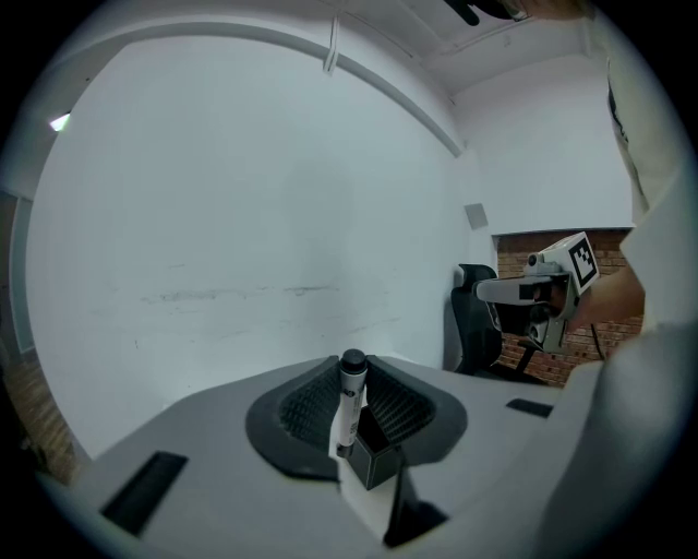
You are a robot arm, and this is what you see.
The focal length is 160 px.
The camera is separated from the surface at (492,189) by 1010 mm.
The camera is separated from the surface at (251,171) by 343 mm.
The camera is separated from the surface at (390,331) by 627 mm.
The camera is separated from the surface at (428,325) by 788 mm.
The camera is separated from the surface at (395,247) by 633 mm.
